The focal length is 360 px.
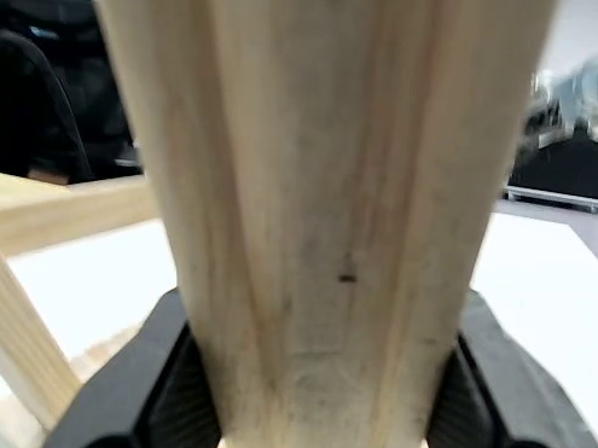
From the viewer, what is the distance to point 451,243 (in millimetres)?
52

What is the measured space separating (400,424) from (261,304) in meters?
0.04

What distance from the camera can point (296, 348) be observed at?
6.0 cm

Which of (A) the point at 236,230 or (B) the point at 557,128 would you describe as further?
(B) the point at 557,128

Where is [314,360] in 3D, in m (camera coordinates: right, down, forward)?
(0.003, 0.023, 0.061)

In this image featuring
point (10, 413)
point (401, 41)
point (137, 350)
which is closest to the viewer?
point (401, 41)

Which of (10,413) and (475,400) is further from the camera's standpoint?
(10,413)

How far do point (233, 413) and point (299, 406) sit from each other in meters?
0.01

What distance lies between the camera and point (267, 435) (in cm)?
7.3

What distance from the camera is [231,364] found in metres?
0.07

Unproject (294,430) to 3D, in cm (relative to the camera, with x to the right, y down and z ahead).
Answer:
(-0.1, 4.1, 7.1)

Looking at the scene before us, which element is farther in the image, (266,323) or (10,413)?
(10,413)

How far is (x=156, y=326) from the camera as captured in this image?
0.07 m

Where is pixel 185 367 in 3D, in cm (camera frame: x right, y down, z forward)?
(-1.9, 2.5, 6.2)

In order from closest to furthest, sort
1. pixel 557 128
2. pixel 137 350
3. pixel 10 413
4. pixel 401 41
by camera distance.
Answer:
pixel 401 41 < pixel 137 350 < pixel 10 413 < pixel 557 128

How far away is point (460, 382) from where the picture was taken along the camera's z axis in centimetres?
5.9

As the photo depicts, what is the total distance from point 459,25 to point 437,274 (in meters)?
0.03

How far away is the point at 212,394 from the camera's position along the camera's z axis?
71 mm

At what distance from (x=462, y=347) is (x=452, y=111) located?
0.134 feet

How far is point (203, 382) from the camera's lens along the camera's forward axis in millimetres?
68

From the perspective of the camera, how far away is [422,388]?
0.06 meters

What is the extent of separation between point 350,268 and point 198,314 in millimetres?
27

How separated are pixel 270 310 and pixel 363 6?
0.140 ft
